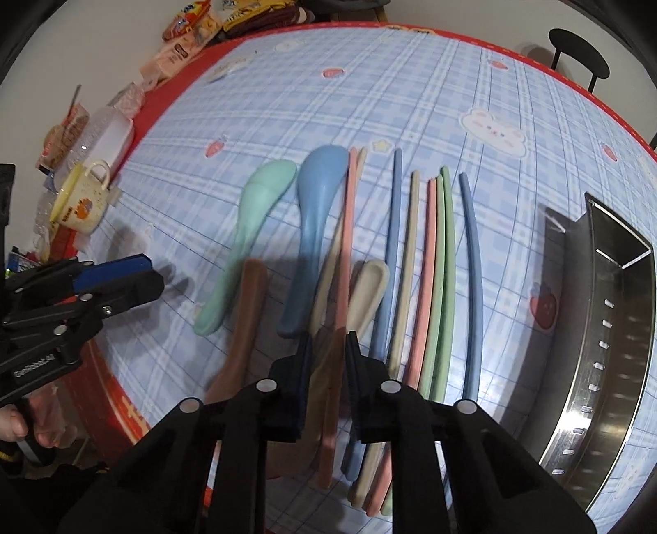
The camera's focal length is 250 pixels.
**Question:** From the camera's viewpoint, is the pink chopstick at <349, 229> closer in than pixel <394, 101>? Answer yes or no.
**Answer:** yes

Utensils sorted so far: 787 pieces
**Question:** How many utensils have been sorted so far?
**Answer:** So far, 787 pieces have been sorted.

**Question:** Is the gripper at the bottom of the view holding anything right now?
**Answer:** No, its jaws are open and don't appear to be holding anything.

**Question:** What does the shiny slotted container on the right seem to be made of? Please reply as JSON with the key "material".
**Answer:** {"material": "metal"}

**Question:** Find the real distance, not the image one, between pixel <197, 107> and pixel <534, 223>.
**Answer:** 0.431 metres

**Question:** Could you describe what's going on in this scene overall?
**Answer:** Pastel spoons and chopsticks in green, blue, pink and beige are laid out on a round table with a blue checked cloth and a red border. A shiny slotted metal container stands to the right, and black gripper jaws reach in from the bottom. A yellow and white cup and some packages sit near the left edge of the table.

